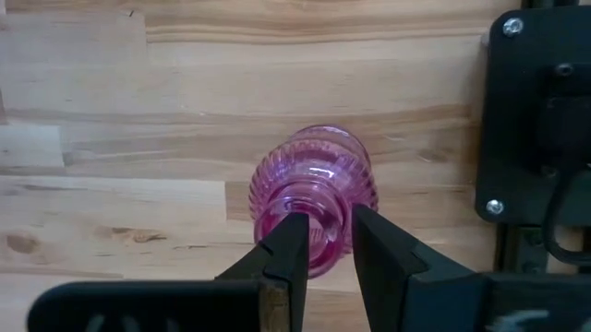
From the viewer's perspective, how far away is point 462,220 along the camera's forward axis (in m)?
0.215

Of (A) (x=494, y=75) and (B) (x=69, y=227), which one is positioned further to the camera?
(B) (x=69, y=227)

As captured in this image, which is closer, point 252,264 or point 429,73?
point 252,264

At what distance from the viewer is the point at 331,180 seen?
0.120 metres

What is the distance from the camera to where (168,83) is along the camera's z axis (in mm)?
228

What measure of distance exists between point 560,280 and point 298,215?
0.067 meters

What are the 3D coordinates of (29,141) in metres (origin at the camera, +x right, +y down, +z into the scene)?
(-0.234, -0.021, 0.255)

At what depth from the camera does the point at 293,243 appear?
74 millimetres

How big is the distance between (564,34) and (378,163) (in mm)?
126

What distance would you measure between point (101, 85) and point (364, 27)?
20.7 centimetres

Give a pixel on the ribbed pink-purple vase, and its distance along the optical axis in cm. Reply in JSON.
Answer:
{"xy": [314, 184], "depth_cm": 11.4}

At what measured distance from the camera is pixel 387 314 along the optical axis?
0.072 metres

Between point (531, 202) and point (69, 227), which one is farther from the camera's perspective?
point (69, 227)

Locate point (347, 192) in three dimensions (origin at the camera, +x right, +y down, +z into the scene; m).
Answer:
(0.018, 0.010, 0.119)

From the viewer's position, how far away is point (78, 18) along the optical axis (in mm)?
228

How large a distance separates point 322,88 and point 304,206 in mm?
128

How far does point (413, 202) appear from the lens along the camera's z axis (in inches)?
8.58

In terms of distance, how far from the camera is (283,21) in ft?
0.683
